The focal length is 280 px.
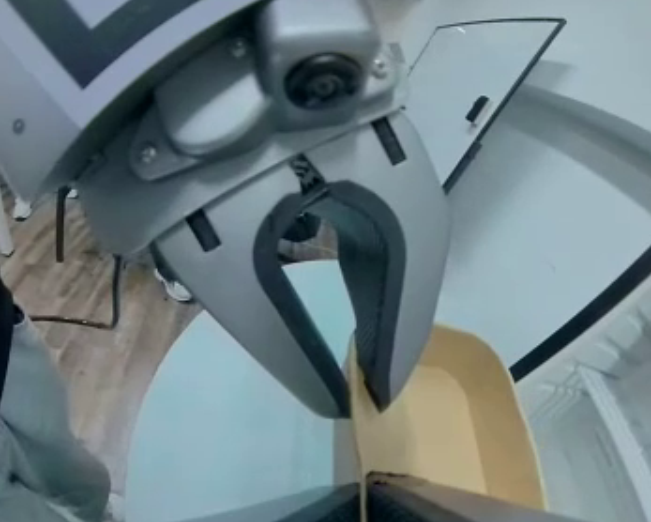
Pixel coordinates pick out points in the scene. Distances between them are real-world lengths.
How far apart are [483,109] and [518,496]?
118.4cm

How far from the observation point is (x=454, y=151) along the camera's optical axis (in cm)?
104.9

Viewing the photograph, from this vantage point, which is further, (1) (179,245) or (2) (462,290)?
(2) (462,290)

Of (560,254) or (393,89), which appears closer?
(393,89)

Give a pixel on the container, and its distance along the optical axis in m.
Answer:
(471, 402), 0.174 m

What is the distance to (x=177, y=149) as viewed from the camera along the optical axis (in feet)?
0.298

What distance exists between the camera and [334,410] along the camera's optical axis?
11.5cm

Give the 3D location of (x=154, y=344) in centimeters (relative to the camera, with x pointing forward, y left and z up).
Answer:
(112.9, 75.9, -32.8)

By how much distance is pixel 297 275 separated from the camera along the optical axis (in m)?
0.604

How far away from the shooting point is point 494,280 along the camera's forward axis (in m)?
1.012

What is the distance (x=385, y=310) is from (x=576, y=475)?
18.20 inches

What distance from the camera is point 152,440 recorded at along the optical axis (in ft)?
0.838

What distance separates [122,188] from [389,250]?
4.07 inches

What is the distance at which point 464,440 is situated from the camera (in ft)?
0.513

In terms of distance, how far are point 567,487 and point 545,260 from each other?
2.574ft

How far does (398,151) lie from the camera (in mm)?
115

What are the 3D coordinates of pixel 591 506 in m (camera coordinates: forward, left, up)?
(0.194, -0.380, -0.323)

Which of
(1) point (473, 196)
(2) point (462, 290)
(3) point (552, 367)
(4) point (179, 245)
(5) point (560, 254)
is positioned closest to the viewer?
(4) point (179, 245)
